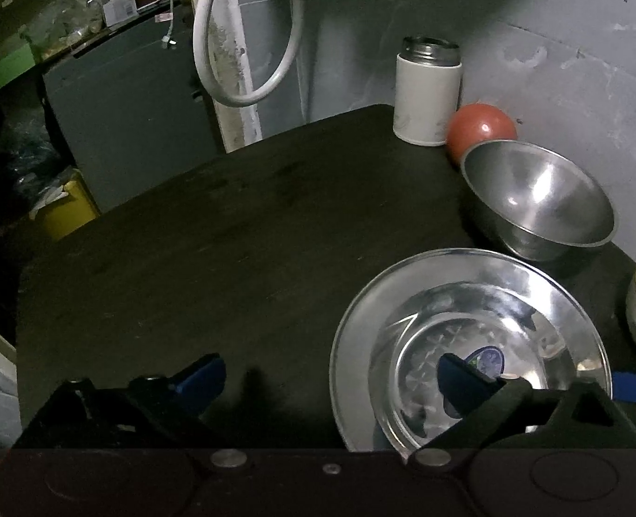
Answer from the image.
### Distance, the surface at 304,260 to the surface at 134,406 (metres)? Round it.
0.18 m.

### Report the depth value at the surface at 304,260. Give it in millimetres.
245 mm.

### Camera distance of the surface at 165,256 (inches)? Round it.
10 in.

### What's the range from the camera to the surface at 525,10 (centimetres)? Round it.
21 cm.

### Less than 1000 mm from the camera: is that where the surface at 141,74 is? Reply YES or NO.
YES.

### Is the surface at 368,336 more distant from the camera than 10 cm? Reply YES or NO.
YES.

